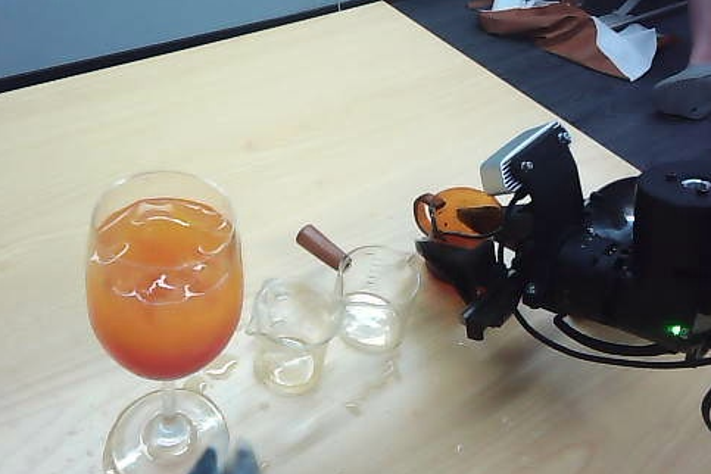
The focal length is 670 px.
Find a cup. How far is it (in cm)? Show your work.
Location: (379, 277)
Edge pixels: (342, 298), (412, 298)
Size in the image = 412 - 342 = 70 px
Actual size: about 5.9 cm
Distance from the camera = focal length * actual size / size in the image = 670 * 5.9 / 70 = 56.5 cm
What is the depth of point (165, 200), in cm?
32.9
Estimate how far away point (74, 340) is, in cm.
48.5
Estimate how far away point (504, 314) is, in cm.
46.6
